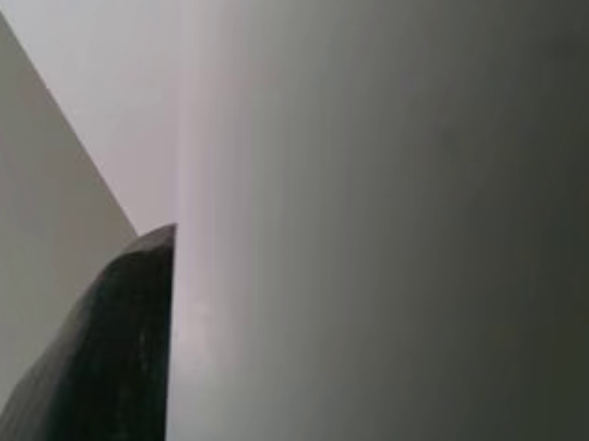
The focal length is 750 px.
Determine whether the point at (124, 264) is located at a distance greater than 10 cm from the camera. (Y/N)
=> N
How long would a straight line from the point at (124, 264) to the point at (377, 183) be?
=> about 3.1 cm
Could you estimate how far the point at (431, 141) is from the camera?
=> about 5.3 cm
